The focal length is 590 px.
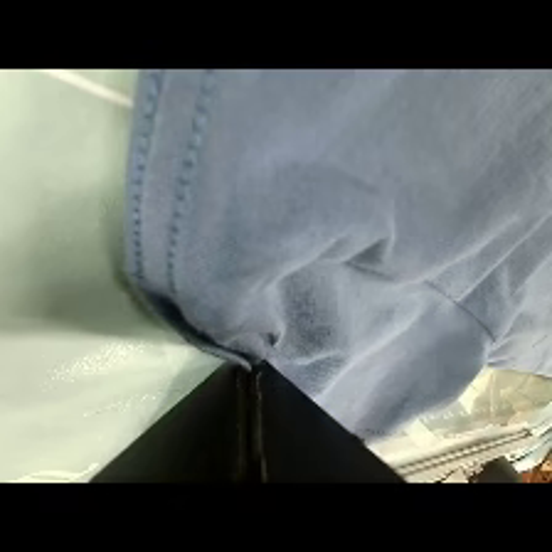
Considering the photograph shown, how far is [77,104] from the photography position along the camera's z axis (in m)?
0.090

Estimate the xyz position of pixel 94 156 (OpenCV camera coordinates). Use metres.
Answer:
(-0.027, -0.021, 0.098)

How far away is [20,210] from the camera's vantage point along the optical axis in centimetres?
9.9

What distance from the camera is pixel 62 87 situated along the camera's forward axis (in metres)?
0.087

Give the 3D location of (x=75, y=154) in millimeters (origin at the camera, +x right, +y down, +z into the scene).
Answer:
(-29, -21, 96)

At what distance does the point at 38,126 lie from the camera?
9.0 centimetres

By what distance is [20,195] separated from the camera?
0.097m

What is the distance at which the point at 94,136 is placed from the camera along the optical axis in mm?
95

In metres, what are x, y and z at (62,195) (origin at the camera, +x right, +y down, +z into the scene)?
(-0.033, -0.015, 0.101)

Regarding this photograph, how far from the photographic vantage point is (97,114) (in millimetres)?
92

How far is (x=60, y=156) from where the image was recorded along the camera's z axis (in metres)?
0.095

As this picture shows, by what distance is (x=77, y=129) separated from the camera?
0.304ft
